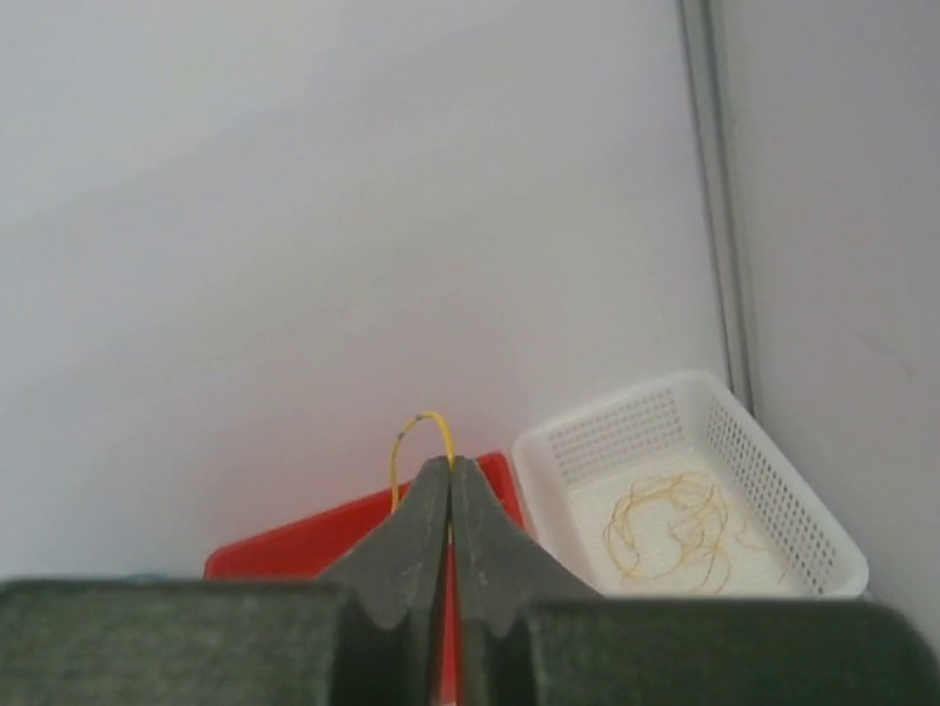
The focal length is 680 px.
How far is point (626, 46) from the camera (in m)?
0.622
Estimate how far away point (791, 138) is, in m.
0.552
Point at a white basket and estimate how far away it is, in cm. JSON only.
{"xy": [680, 425], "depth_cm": 88.1}
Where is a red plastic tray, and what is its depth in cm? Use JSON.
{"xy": [297, 550], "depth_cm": 93.0}
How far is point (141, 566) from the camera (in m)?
0.951
